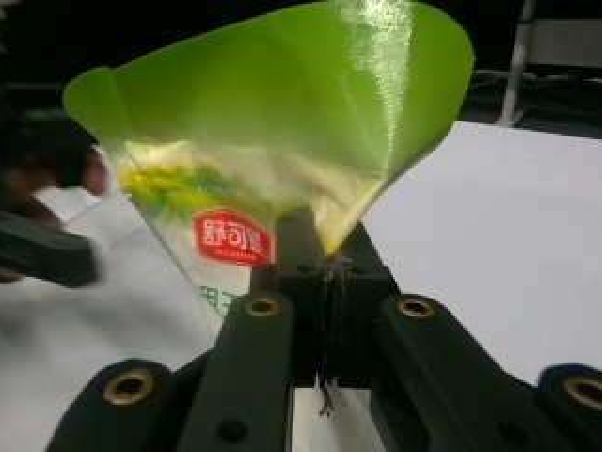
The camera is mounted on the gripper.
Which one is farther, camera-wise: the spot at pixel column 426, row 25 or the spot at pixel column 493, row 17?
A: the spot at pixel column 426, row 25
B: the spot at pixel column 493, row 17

B

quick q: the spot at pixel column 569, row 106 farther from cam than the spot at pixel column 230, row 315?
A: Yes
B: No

A

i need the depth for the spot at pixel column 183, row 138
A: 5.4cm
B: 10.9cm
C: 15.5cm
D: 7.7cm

C

